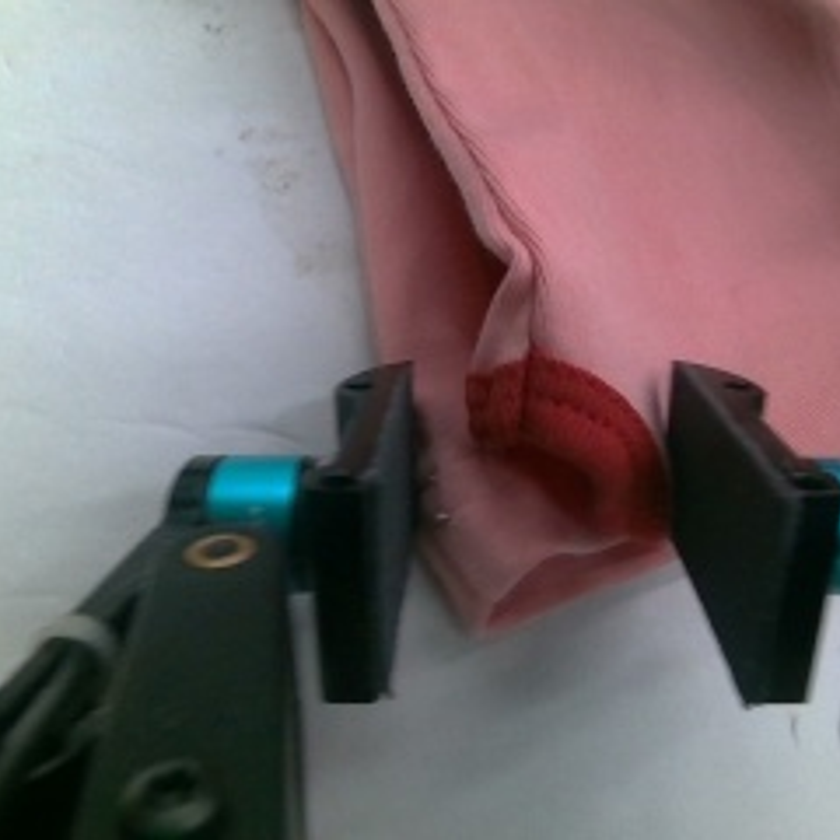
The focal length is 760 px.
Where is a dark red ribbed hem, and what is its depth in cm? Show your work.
Location: (565, 435)
Opposite edges: (480, 371), (665, 514)
Size in pixels = sqrt((665 - 480)^2 + (514 - 371)^2) = 234 px
Real size ≈ 3.0 cm
Distance = focal length * real size / size in pixels = 760 * 3.0 / 234 = 9.7 cm
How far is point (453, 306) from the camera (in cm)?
10.8
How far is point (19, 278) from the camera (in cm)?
10.6
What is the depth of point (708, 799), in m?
0.107
